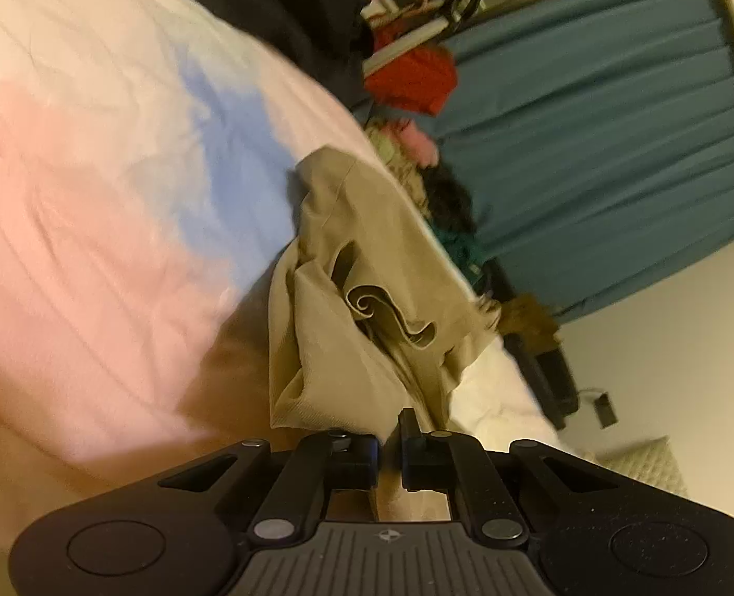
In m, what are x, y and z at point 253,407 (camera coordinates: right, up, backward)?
(-0.054, -0.051, -0.175)

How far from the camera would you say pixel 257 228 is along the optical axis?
23.8 cm

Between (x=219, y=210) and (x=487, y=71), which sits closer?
(x=219, y=210)

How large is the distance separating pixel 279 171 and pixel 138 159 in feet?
0.451

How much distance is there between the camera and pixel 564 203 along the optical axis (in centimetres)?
165.3

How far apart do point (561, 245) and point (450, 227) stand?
2.619 ft

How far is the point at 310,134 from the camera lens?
1.265 ft

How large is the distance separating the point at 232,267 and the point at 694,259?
252.4 cm

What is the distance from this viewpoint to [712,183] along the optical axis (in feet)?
4.646

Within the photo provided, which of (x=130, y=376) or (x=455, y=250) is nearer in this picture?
(x=130, y=376)

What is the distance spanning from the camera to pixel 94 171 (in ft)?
0.467

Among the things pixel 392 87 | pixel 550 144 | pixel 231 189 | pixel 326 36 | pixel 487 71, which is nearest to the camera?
pixel 231 189

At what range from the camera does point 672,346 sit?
1.556 m

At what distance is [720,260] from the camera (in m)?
1.594

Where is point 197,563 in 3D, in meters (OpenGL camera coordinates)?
(-0.028, -0.042, -0.047)

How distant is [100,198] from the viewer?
0.469 feet

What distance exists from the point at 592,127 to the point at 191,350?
179.1cm

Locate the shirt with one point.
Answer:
(365, 294)
